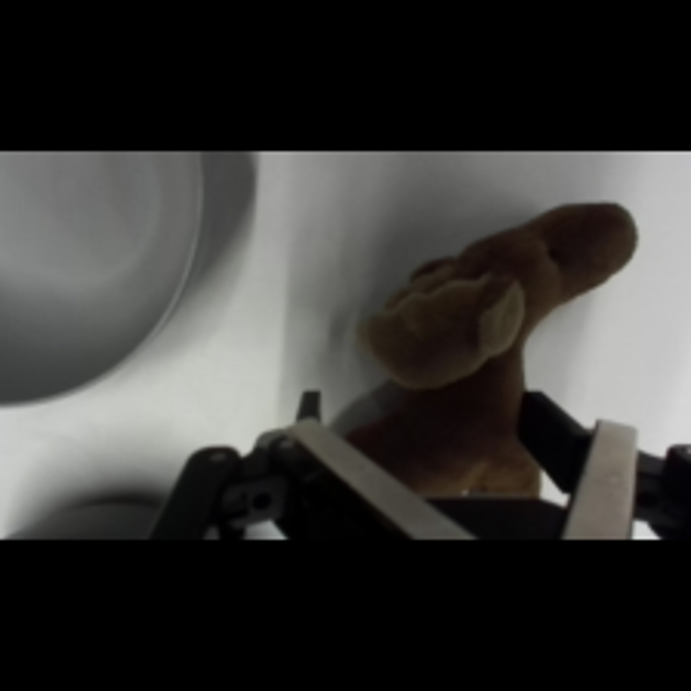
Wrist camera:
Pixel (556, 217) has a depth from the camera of 5.9 in.
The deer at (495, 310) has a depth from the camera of 5.1 in.
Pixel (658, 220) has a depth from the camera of 7.3 in.
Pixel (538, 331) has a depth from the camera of 7.8 in.
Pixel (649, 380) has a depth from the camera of 8.1 in.
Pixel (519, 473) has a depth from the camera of 6.2 in.
